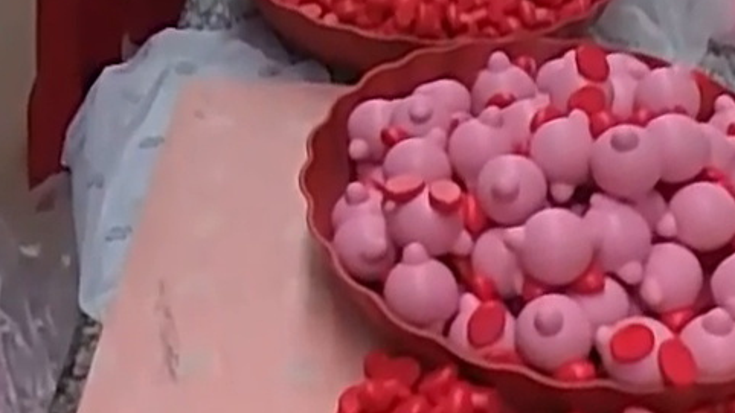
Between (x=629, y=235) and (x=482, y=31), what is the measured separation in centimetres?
19.2

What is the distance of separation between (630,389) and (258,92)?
0.293 m

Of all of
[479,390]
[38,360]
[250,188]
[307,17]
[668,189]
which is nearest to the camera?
[479,390]

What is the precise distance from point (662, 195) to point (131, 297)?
0.755ft

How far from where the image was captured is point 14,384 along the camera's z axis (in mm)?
1103

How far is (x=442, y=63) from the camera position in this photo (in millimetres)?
565

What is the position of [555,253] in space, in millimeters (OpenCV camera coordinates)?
(73, 18, 424)

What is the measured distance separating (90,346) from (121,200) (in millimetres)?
92

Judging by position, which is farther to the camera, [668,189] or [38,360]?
[38,360]

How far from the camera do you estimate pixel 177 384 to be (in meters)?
0.454

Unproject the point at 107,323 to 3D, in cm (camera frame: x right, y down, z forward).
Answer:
(-11.0, 4.9, 47.6)

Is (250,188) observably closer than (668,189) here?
No

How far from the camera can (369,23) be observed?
23.10 inches

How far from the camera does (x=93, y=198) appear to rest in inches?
21.63

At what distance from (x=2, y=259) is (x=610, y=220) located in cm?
95.5

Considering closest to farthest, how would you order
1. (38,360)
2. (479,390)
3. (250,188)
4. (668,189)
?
(479,390) < (668,189) < (250,188) < (38,360)

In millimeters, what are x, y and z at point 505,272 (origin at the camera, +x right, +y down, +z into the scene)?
(56, 26, 443)

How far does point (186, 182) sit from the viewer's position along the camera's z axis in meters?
0.540

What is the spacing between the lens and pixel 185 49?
0.642m

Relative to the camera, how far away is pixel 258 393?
0.453 meters

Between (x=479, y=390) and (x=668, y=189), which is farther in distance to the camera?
(x=668, y=189)

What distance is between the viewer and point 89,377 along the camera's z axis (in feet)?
1.479

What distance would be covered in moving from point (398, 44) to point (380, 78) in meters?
0.032
